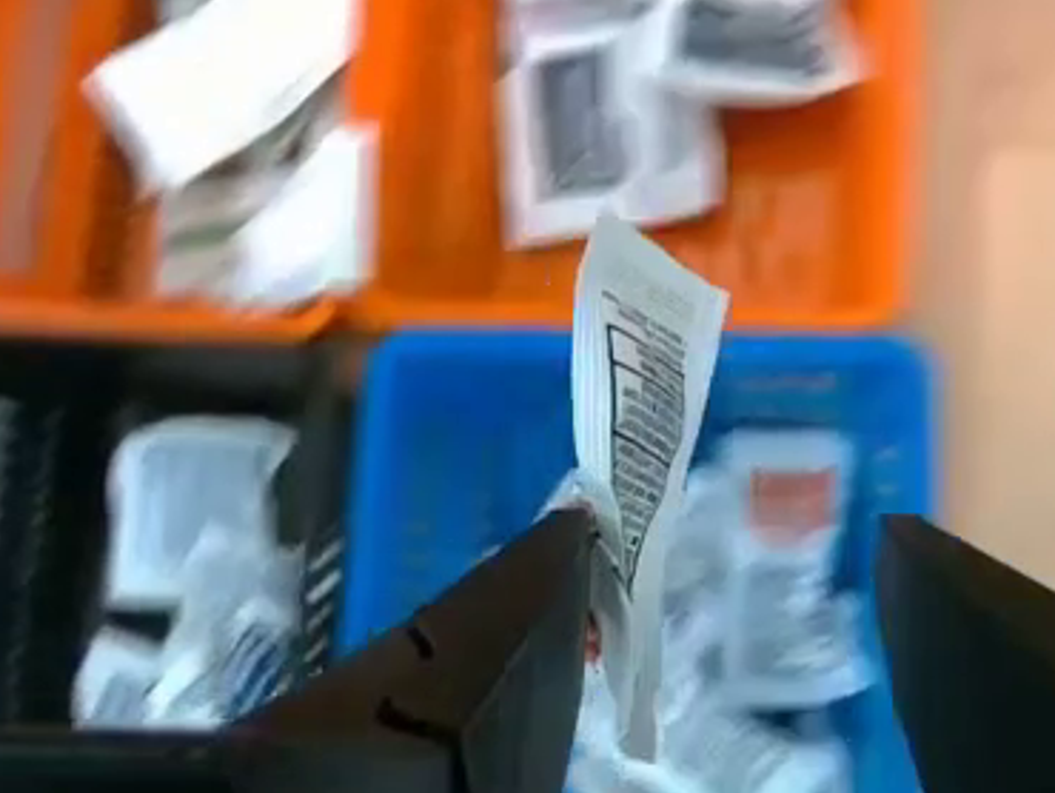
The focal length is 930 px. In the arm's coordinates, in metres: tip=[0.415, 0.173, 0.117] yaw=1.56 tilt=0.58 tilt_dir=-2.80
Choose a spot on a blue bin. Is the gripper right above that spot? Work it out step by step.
Blue bin: at (466, 397)
Where the gripper would land: (799, 565)
Offset right in the image ~ -0.071 m
Offset up in the image ~ 0.037 m
Image right, in the arm's axes = (cos(yaw), sin(yaw)) = (cos(1.56), sin(1.56)) = (0.011, 1.000)
Image up, in the arm's axes = (-sin(yaw), cos(yaw)) = (-1.000, 0.011)
Move = offset right * image right + offset up * image up = -0.071 * (0.011, 1.000) + 0.037 * (-1.000, 0.011) = (-0.038, -0.071) m
Goal = tip + move = (0.415, 0.173) + (-0.038, -0.071) = (0.377, 0.102) m
Distance to move = sqrt((-0.038)**2 + (-0.071)**2) = 0.081 m
Lined up (within 0.02 m)? 0.081 >= 0.02, so no
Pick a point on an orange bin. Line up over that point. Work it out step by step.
Orange bin: at (796, 246)
Where the gripper would land: (799, 565)
Offset right in the image ~ 0.001 m
Offset up in the image ~ 0.077 m
Image right, in the arm's axes = (cos(yaw), sin(yaw)) = (cos(1.56), sin(1.56)) = (0.011, 1.000)
Image up, in the arm's axes = (-sin(yaw), cos(yaw)) = (-1.000, 0.011)
Move = offset right * image right + offset up * image up = 0.001 * (0.011, 1.000) + 0.077 * (-1.000, 0.011) = (-0.077, 0.002) m
Goal = tip + move = (0.415, 0.173) + (-0.077, 0.002) = (0.338, 0.175) m
Distance to move = sqrt((-0.077)**2 + 0.002**2) = 0.077 m
Already lined up (within 0.02 m)? 0.077 >= 0.02, so no
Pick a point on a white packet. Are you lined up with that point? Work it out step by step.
White packet: at (206, 84)
Where the gripper would land: (799, 565)
Offset right in the image ~ -0.152 m
Offset up in the image ~ 0.128 m
Image right, in the arm's axes = (cos(yaw), sin(yaw)) = (cos(1.56), sin(1.56)) = (0.011, 1.000)
Image up, in the arm's axes = (-sin(yaw), cos(yaw)) = (-1.000, 0.011)
Move = offset right * image right + offset up * image up = -0.152 * (0.011, 1.000) + 0.128 * (-1.000, 0.011) = (-0.130, -0.151) m
Goal = tip + move = (0.415, 0.173) + (-0.130, -0.151) = (0.285, 0.022) m
Distance to move = sqrt((-0.130)**2 + (-0.151)**2) = 0.199 m
Lined up (within 0.02 m)? 0.199 >= 0.02, so no
